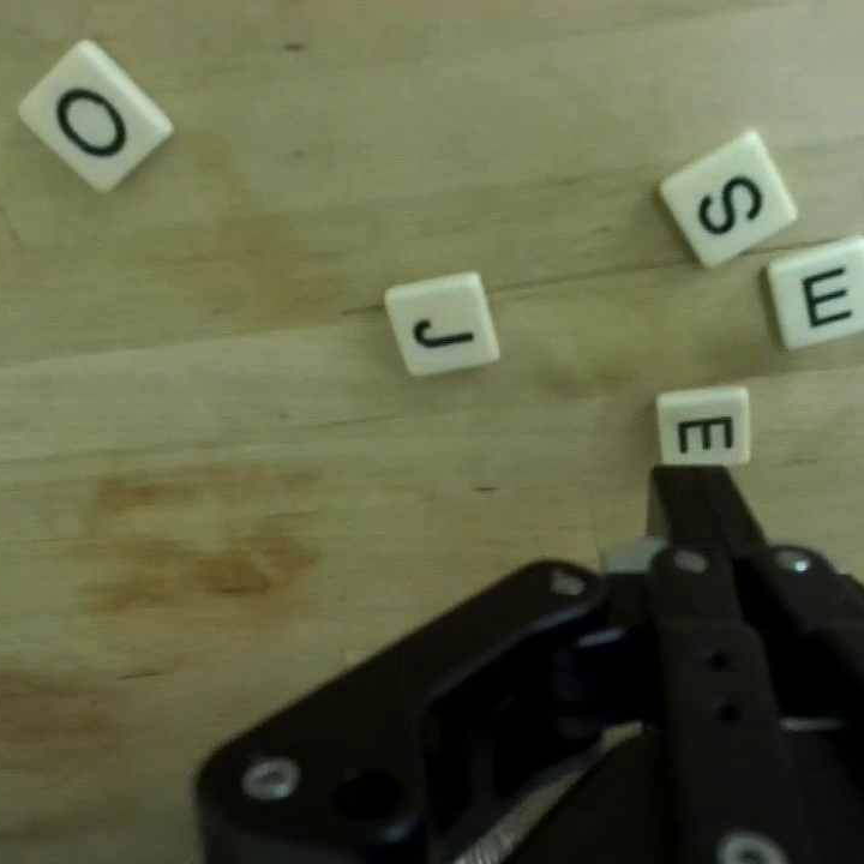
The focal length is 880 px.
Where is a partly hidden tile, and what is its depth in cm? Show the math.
Location: (826, 298)
Endpoints: (815, 248), (838, 337)
Size in the image = sqrt((838 - 815)**2 + (337 - 248)**2) = 92 px
Actual size ~ 1.8 cm
Distance = focal length * actual size / size in the image = 880 * 1.8 / 92 = 17.2 cm
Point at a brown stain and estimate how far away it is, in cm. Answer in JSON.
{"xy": [36, 721], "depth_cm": 24.8}
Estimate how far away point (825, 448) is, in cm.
19.1
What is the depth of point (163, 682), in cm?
23.8
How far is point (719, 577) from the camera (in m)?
0.12
